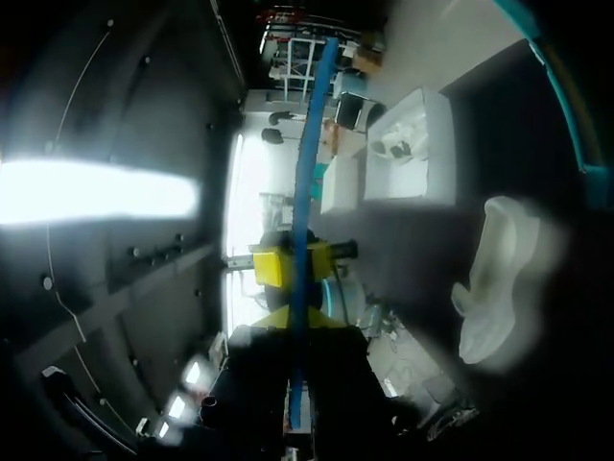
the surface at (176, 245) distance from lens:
3.53 m.
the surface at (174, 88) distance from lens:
2.23 m.
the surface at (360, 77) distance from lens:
2.81 m.
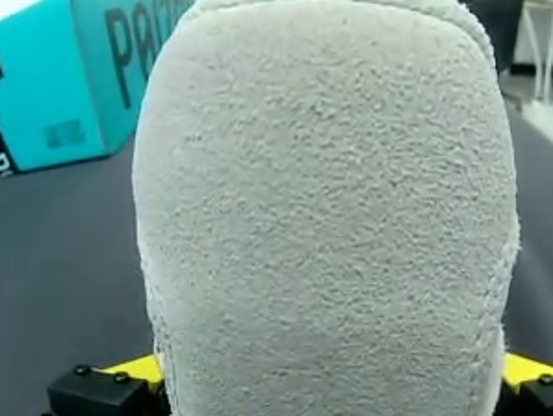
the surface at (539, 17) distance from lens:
2.39 m.
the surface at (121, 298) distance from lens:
0.18 m.
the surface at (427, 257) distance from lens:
0.05 m.
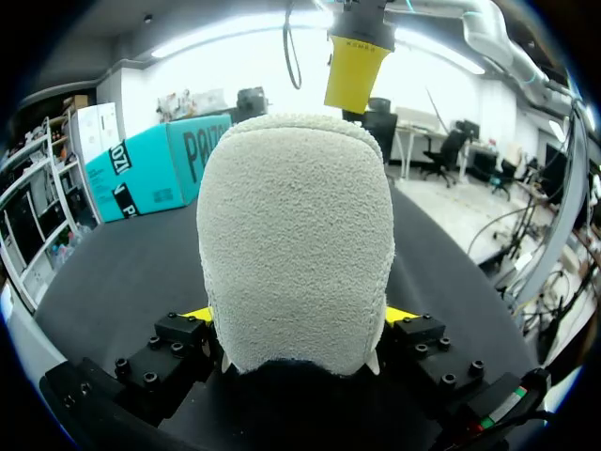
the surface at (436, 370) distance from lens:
0.04 m.
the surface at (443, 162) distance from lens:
2.33 m.
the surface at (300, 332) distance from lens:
0.06 m.
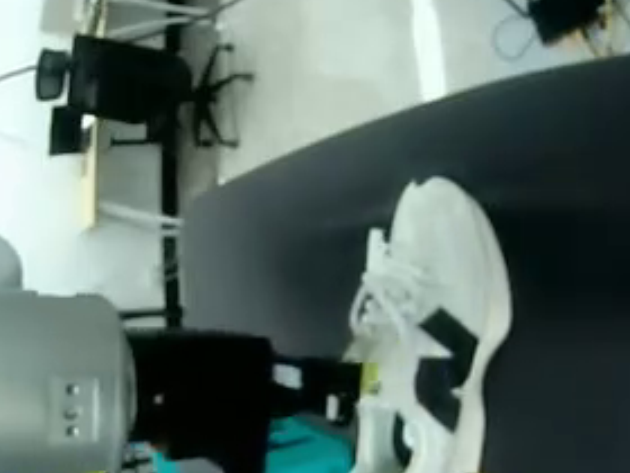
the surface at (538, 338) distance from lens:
0.35 m.
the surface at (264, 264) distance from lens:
0.73 m.
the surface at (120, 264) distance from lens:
3.08 m.
